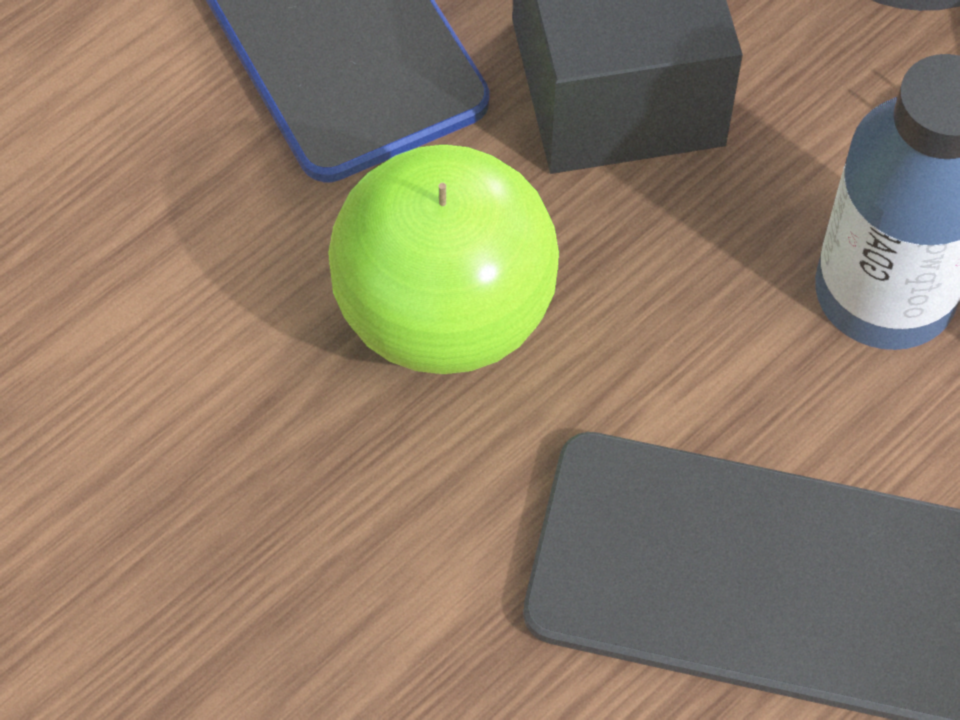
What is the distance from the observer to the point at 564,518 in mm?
728

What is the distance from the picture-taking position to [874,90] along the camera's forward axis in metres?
0.820

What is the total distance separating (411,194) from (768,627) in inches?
7.03

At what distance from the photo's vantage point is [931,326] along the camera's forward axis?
75.9 centimetres

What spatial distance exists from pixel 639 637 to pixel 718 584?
32 millimetres

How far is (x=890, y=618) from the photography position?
712mm

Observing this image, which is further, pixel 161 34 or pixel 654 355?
pixel 161 34

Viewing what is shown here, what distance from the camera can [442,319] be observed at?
711 millimetres

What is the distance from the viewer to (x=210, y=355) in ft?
2.512

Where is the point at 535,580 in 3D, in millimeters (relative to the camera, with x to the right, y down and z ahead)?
(18, 71, 718)

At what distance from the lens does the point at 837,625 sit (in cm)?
71.1

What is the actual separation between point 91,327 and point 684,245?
208 mm

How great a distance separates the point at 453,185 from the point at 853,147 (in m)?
0.127

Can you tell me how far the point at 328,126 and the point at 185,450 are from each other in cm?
13.3

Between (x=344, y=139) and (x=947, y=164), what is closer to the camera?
(x=947, y=164)

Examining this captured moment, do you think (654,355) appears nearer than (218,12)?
Yes

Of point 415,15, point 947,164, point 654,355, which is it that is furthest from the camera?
point 415,15

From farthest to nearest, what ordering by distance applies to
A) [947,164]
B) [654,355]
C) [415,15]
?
[415,15], [654,355], [947,164]

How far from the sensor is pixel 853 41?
32.68 inches

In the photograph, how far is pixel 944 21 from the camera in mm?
835

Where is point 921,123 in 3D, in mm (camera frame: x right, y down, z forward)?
(133, -71, 673)

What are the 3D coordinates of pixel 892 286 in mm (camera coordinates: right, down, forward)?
(135, -24, 732)

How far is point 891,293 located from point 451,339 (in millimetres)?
146
